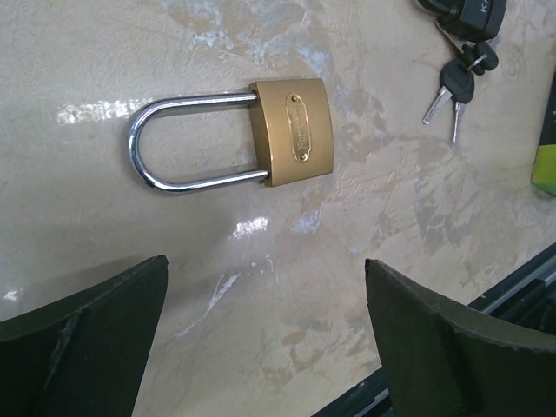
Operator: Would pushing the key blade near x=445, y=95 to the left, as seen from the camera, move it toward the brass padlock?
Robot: yes
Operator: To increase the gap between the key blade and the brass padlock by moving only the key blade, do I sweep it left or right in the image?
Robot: right
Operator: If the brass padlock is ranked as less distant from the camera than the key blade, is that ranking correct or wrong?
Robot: correct
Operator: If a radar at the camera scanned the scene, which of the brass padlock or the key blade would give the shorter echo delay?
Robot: the brass padlock
